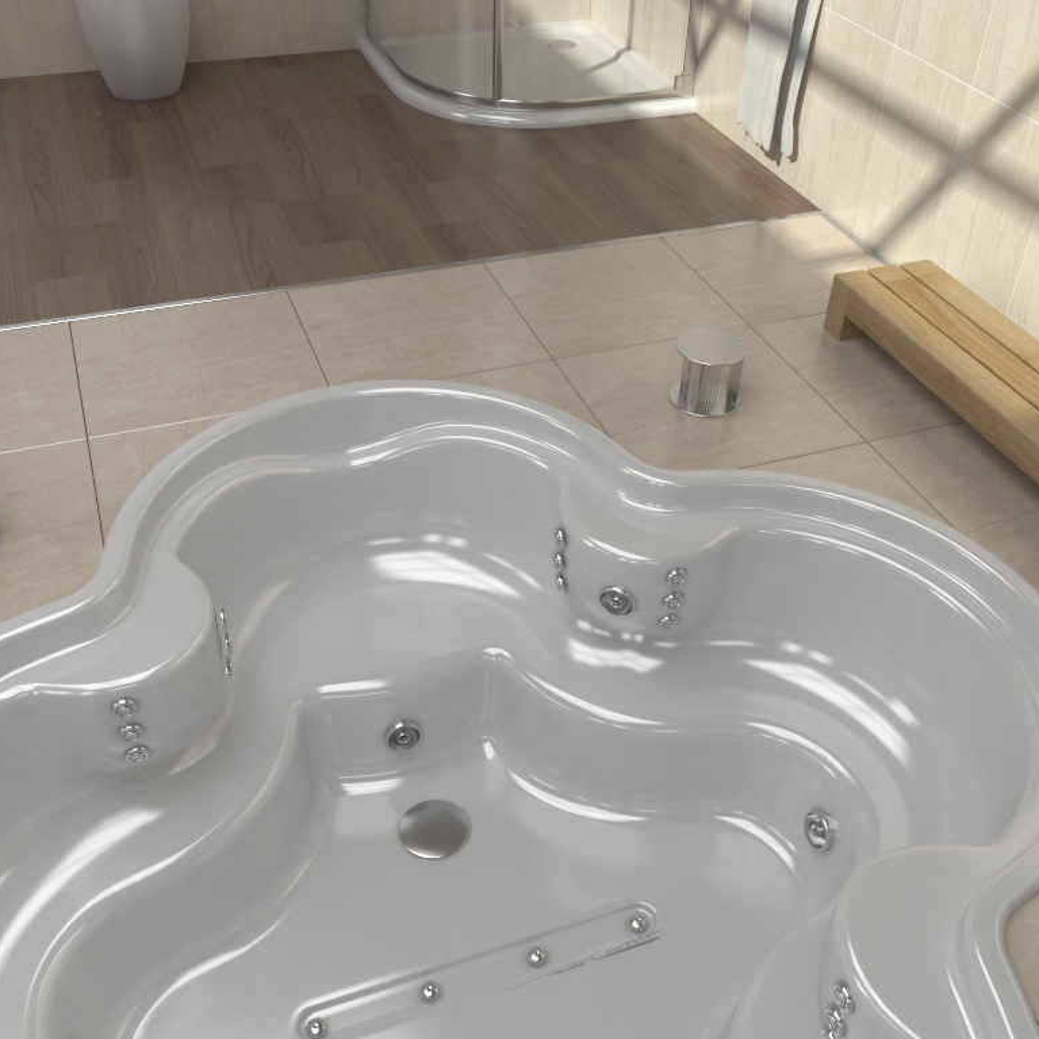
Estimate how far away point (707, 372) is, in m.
2.48
